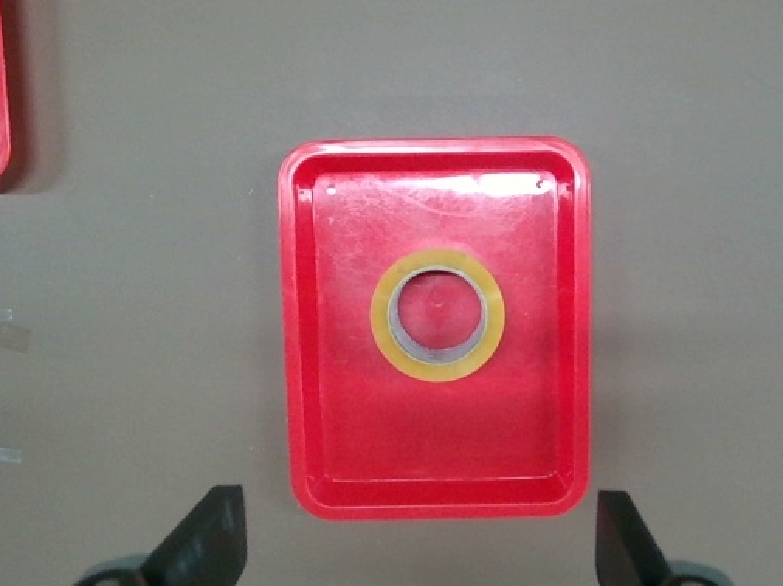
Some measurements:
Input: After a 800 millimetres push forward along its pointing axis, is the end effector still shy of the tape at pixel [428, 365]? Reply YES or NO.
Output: NO
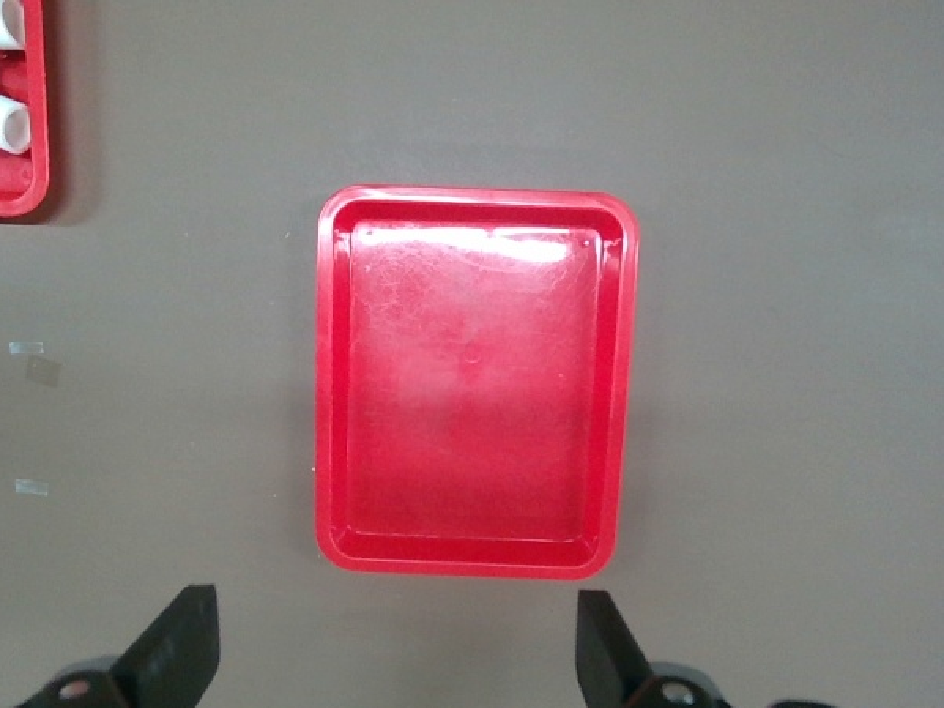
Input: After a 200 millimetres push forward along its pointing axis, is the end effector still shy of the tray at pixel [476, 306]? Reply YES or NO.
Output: YES
